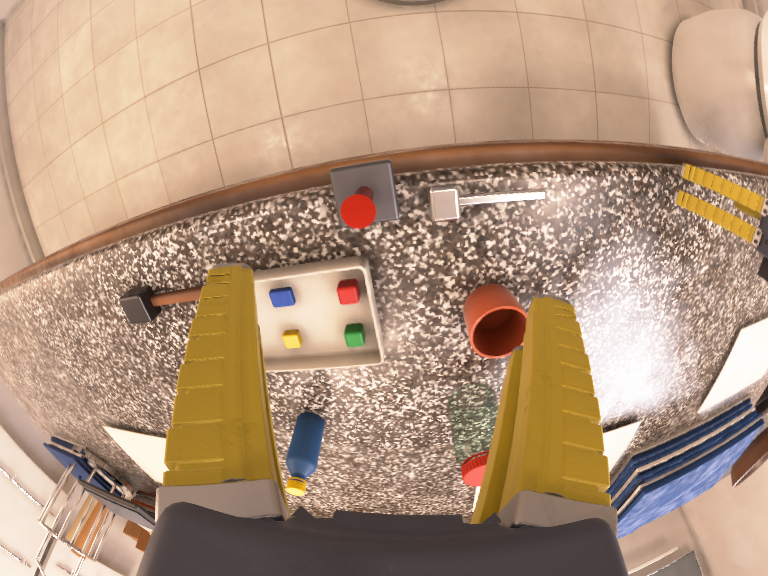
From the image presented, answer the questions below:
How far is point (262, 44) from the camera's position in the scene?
87.6cm

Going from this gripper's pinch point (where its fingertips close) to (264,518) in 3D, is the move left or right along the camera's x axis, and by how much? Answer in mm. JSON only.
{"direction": "left", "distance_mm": 24}

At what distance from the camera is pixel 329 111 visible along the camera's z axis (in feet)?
3.31

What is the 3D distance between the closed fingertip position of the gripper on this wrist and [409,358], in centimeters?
27.6

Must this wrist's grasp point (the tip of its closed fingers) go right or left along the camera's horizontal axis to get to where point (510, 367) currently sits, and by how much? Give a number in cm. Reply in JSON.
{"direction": "right", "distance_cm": 5.4}

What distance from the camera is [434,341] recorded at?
39.6cm

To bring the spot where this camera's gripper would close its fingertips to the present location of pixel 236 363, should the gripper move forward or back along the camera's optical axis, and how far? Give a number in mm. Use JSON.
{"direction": "back", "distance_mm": 66}

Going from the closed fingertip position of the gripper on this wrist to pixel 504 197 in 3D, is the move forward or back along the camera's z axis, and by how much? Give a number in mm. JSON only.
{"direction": "forward", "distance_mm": 153}

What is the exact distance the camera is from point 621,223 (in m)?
0.31

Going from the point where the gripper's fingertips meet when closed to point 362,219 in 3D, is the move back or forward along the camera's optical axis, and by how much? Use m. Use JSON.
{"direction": "forward", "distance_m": 0.101}

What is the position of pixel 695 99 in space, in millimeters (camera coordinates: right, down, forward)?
(1258, -761, 708)

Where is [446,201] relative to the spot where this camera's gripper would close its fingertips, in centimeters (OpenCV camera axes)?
(5.6, -9.7, 15.2)

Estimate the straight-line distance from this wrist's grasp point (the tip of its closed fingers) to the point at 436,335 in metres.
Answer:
0.26

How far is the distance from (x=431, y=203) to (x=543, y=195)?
0.12 meters

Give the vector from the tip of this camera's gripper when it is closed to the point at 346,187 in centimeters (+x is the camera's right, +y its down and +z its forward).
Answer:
(-3.9, -10.9, 14.7)

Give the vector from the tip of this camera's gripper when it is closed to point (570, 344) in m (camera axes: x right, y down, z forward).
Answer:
(0.063, 0.006, -0.045)

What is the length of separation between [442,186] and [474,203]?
0.122 feet

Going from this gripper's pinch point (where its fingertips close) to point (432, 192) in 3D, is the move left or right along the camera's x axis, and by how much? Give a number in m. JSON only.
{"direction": "right", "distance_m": 0.042}

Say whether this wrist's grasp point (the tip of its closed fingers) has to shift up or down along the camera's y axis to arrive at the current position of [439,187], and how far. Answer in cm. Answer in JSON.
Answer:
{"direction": "up", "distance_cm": 10.9}
